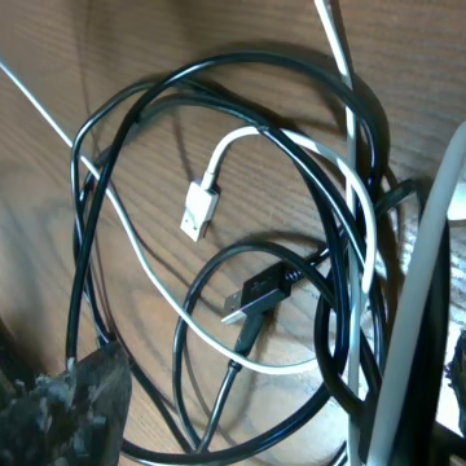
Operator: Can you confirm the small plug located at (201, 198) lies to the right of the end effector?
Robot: no
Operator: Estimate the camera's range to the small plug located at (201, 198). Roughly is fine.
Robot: 7 inches
